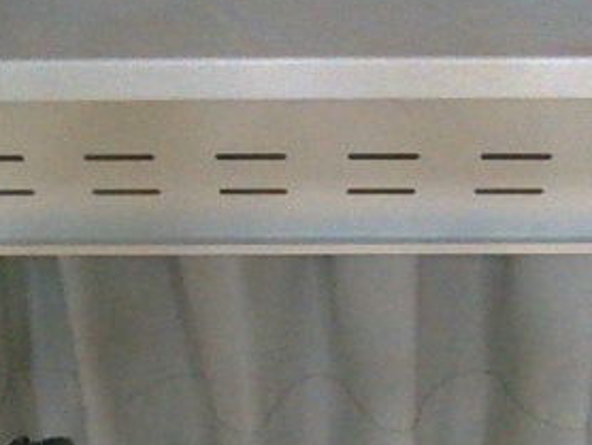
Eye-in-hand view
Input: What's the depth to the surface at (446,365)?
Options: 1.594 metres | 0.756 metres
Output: 0.756 metres
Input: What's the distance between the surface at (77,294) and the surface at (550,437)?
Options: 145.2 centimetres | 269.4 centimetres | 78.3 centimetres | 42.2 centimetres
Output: 42.2 centimetres
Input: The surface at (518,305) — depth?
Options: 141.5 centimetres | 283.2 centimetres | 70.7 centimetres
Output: 70.7 centimetres
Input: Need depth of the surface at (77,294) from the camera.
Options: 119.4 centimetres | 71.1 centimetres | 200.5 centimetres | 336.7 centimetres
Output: 71.1 centimetres
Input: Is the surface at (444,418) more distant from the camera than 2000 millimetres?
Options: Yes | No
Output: No
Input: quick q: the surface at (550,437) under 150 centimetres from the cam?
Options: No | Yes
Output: Yes
